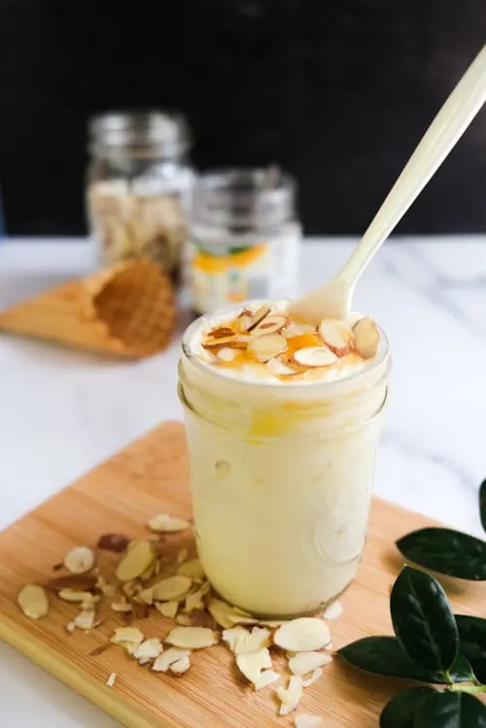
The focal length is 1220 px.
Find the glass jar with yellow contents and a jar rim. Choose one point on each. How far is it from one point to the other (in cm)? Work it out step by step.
Glass jar with yellow contents: at (243, 239), depth ~ 68.9 cm
Jar rim: at (287, 386), depth ~ 41.6 cm
Difference in the image plane ~ 8.0 cm
Depth difference = 68.9 - 41.6 = 27.3 cm
Straight-line distance = sqrt(difference in the image plane**2 + depth difference**2) = sqrt(8.0**2 + 27.3**2) = 28.4 cm
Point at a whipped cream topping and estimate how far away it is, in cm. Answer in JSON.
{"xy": [282, 346], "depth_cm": 43.8}
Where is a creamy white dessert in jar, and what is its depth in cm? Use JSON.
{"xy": [281, 450], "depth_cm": 42.6}
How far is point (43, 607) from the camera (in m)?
0.460
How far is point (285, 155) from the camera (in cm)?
83.3
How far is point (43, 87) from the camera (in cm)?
82.5
